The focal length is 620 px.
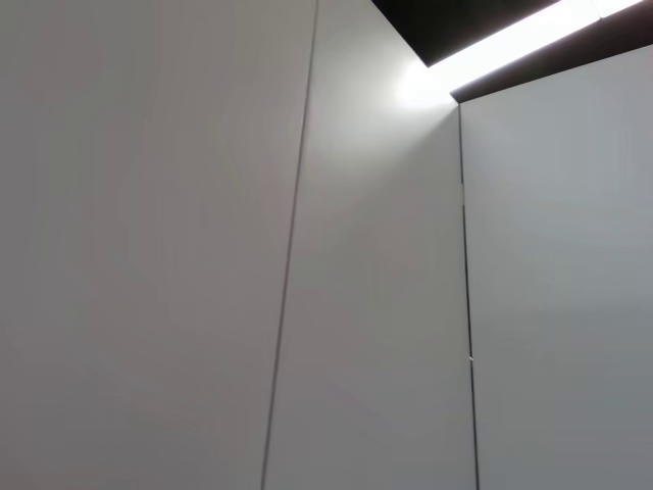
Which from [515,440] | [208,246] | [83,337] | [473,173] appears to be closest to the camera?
[83,337]

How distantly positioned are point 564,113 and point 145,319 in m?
0.793

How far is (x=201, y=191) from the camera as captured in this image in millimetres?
548

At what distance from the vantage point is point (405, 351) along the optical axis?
804 millimetres

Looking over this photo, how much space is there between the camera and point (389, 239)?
0.831m

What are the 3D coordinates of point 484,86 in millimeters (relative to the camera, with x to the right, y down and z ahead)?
(842, -828, 3205)

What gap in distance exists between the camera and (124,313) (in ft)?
1.503

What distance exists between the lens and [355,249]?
751mm

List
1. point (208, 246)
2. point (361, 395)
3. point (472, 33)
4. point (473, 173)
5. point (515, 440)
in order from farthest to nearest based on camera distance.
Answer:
point (472, 33) → point (473, 173) → point (515, 440) → point (361, 395) → point (208, 246)

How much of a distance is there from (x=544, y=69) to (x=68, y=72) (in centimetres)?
296.1

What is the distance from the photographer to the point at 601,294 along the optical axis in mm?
869

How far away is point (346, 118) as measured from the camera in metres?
0.792

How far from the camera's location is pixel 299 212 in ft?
2.186

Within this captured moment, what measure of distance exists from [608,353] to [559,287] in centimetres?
12.0

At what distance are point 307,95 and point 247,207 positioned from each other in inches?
7.77

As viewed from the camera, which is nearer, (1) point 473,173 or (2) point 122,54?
(2) point 122,54

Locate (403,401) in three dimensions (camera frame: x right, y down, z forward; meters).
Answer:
(0.104, 0.192, 0.776)

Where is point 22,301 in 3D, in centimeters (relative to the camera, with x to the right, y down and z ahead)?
(-18.9, 3.5, 40.1)

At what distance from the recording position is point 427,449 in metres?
0.799

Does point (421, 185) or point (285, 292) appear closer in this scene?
point (285, 292)

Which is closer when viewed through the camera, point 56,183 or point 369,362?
point 56,183

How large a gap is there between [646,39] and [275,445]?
2828 millimetres

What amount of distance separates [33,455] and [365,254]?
1.528 feet
